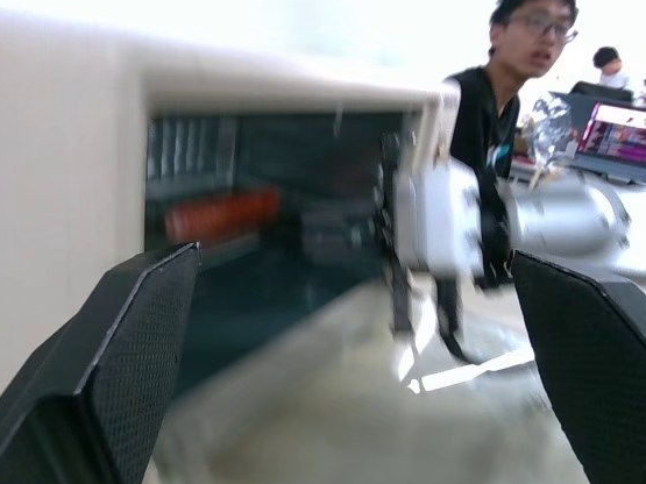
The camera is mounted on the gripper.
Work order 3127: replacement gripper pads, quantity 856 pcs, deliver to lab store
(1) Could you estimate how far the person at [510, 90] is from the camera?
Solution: roughly 1003 mm
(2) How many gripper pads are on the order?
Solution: 856 pcs
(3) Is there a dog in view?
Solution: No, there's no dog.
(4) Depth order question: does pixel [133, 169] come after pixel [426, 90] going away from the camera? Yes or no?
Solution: no
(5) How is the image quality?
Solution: The photo is blurry, with a bright, washed-out background.
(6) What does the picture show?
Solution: A tilted wrist-camera view shows black gripper fingers in front of a pale, open-fronted compartment with a reddish object inside, with a white and black robot arm and a person in glasses beyond it.
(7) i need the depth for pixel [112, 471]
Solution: roughly 63 mm
